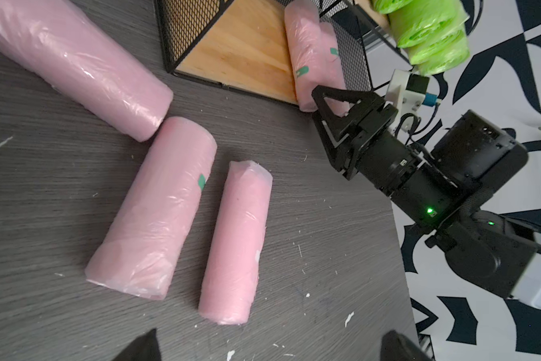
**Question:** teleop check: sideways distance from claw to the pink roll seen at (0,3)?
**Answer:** left by 15 cm

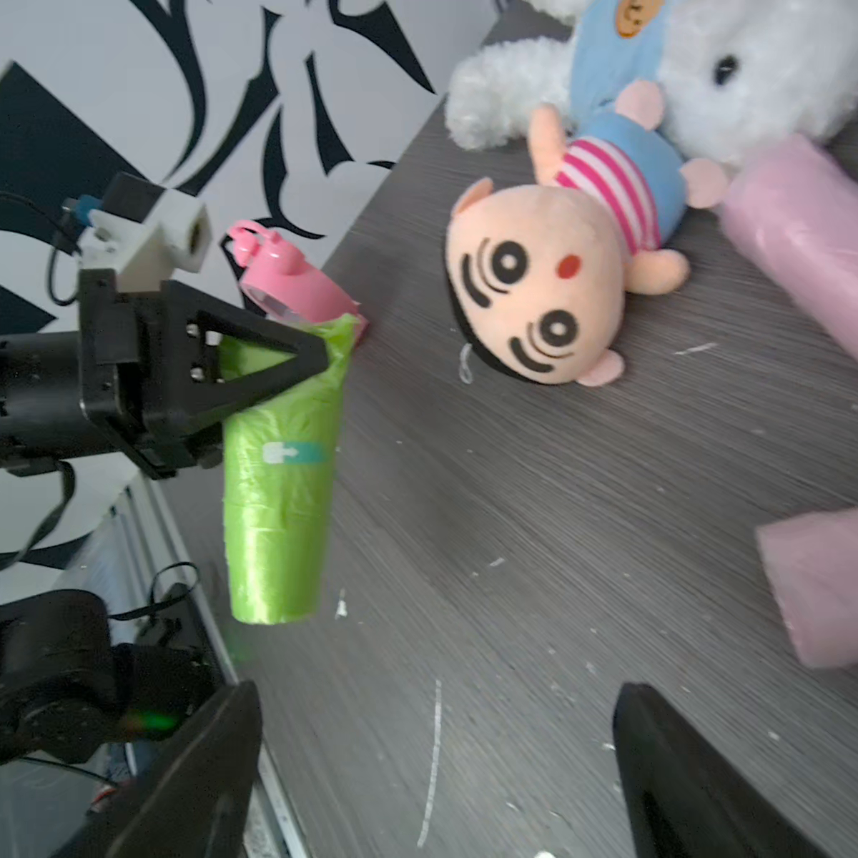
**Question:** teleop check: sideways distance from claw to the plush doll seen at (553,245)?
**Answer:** right by 6 cm

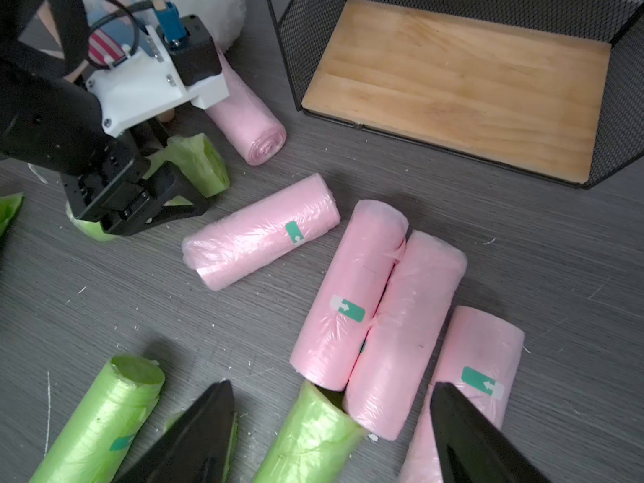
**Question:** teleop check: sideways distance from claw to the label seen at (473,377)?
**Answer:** right by 9 cm

